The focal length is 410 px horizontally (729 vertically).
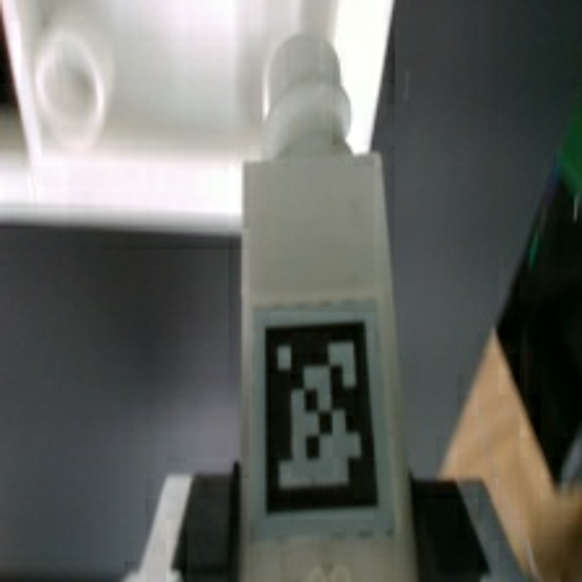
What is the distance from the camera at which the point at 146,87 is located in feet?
0.78

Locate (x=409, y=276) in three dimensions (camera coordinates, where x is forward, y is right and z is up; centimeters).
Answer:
(31.7, 8.8, 0.4)

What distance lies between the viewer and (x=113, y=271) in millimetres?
284

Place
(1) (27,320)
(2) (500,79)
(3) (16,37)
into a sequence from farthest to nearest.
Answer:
(1) (27,320)
(2) (500,79)
(3) (16,37)

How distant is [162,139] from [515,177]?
0.24 metres

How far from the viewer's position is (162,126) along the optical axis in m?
0.24

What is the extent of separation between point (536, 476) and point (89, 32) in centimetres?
177.5

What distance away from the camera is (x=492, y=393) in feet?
4.56

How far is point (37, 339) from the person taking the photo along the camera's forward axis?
300mm

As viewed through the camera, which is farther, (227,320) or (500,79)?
(227,320)

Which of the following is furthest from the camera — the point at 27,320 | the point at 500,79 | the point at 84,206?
the point at 27,320

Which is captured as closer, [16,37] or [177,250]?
[16,37]

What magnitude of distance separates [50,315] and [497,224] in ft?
1.07

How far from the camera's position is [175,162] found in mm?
229

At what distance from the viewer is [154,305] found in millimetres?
300

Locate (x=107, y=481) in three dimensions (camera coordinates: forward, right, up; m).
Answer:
(0.371, -0.168, -0.099)

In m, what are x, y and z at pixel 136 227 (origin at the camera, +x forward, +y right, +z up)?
(0.274, -0.106, 0.022)

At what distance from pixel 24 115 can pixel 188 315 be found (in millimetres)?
127

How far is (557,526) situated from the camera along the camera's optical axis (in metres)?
1.72

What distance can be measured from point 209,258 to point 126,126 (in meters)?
0.08

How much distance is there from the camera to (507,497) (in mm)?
1611

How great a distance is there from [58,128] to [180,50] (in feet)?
0.22

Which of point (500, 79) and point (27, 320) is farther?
point (27, 320)
